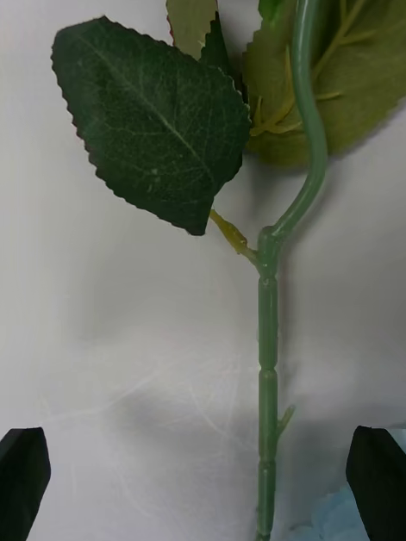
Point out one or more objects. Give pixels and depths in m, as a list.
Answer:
- leaf (153,125): 0.066 m

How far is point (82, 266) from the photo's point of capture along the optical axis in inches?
4.85

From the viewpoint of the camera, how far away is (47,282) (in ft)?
0.418

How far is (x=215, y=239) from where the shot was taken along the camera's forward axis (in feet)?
0.366

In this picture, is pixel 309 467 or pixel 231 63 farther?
pixel 309 467

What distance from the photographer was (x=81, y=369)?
0.441 ft

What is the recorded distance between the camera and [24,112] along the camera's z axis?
0.371 ft

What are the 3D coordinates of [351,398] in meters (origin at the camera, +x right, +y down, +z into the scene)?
(0.051, 0.044, 0.116)

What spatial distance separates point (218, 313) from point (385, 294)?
0.054 metres

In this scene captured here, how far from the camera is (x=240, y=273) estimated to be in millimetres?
113

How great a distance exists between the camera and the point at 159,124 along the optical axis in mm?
66

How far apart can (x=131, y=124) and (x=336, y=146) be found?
59 mm

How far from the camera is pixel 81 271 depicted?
124mm

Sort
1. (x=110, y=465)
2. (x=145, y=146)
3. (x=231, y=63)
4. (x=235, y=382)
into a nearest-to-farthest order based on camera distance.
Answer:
(x=145, y=146)
(x=231, y=63)
(x=235, y=382)
(x=110, y=465)

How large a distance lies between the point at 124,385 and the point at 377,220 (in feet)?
0.352

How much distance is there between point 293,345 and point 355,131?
0.225ft

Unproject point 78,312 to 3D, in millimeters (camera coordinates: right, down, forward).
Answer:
(-47, 16, 128)

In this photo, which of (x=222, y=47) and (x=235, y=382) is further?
(x=235, y=382)
